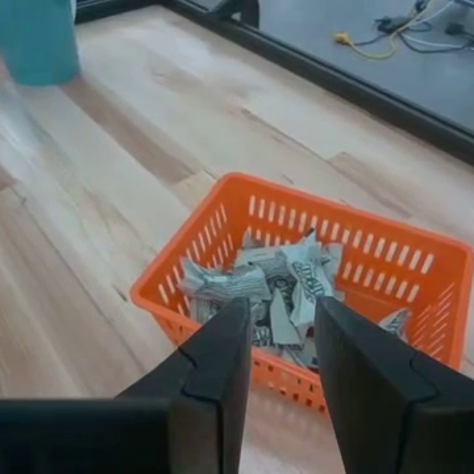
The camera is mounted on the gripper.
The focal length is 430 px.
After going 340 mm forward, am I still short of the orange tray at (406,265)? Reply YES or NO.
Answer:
NO
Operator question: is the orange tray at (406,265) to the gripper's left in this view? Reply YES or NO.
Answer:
NO
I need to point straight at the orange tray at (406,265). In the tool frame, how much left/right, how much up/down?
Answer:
87 mm to the right, 48 mm down
